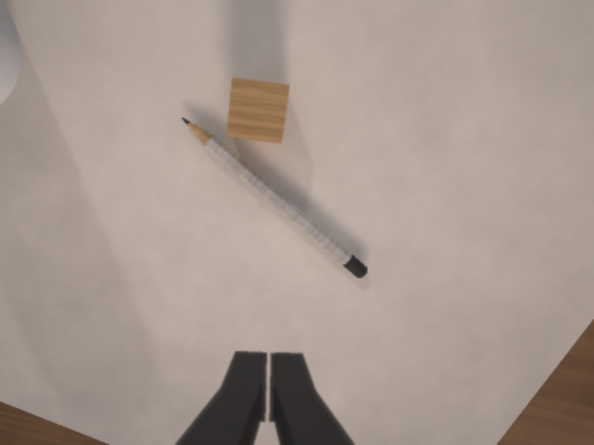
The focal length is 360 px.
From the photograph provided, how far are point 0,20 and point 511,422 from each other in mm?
350

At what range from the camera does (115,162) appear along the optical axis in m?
0.181

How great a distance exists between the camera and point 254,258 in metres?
0.199

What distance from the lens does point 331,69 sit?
178 mm

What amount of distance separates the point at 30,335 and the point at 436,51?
0.886 feet

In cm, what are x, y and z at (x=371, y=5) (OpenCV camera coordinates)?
(3.4, -10.1, 17.3)

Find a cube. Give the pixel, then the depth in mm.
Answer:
(258, 110), 156 mm

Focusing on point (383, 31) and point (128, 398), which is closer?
point (383, 31)

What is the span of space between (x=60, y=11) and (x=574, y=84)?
250 millimetres

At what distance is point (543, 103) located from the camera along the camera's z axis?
0.189 meters

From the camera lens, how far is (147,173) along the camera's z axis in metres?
0.184

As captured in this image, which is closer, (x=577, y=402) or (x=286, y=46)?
(x=286, y=46)

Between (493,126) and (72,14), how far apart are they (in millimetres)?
212

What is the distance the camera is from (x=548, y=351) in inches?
8.80

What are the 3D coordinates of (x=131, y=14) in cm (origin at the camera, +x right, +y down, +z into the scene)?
(-7.9, -9.9, 16.6)

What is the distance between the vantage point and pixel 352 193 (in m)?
0.194

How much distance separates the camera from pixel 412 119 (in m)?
0.187
